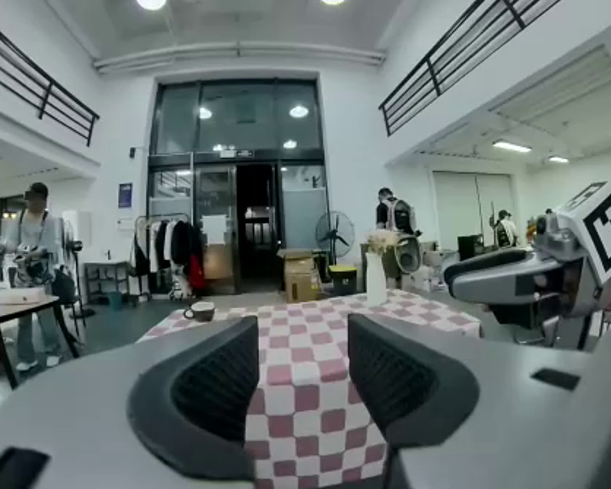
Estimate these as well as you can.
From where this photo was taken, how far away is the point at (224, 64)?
11.3 ft
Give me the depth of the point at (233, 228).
12.9 ft
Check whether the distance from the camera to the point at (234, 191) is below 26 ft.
yes
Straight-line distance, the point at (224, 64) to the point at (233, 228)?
11.2 ft
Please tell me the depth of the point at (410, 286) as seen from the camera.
12.5 ft
